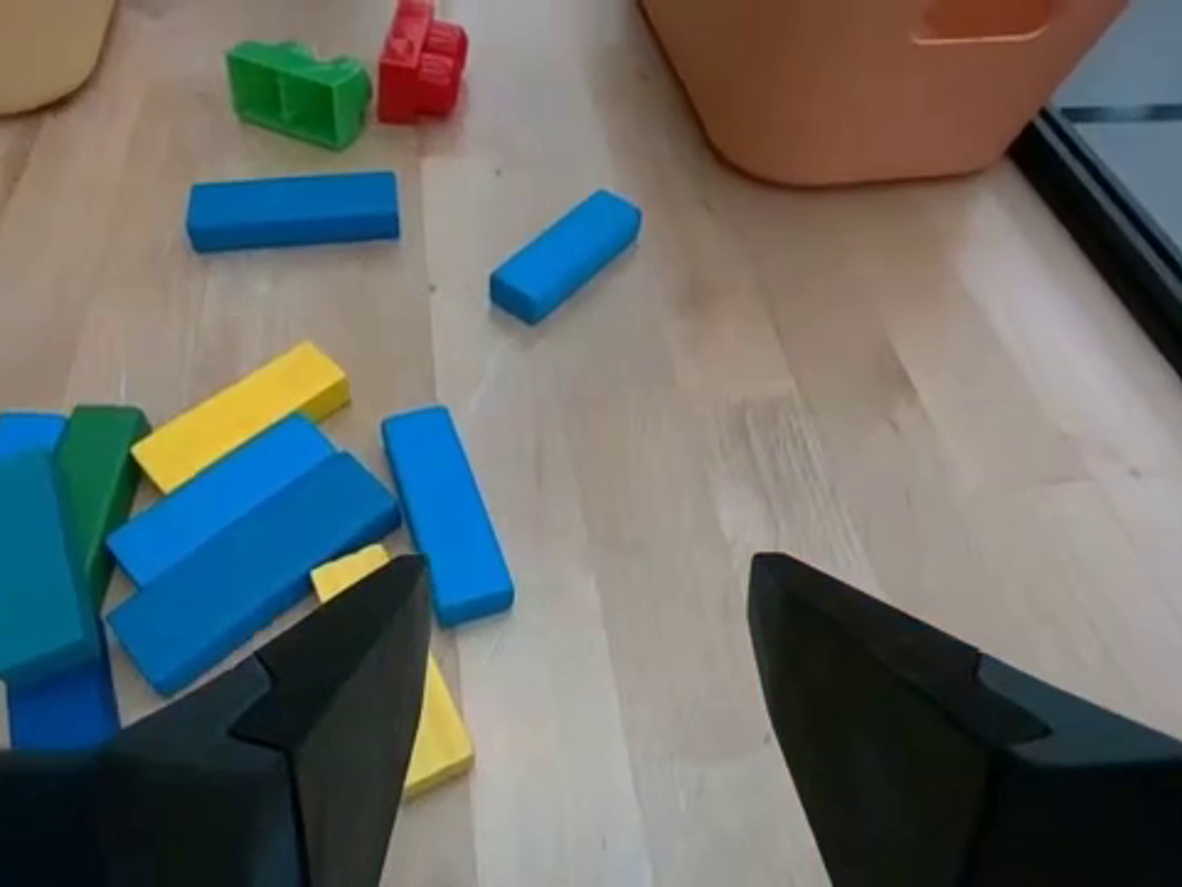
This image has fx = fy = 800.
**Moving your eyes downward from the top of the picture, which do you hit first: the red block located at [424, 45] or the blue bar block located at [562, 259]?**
The red block

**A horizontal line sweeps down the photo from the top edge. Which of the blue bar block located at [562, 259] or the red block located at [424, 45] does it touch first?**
The red block

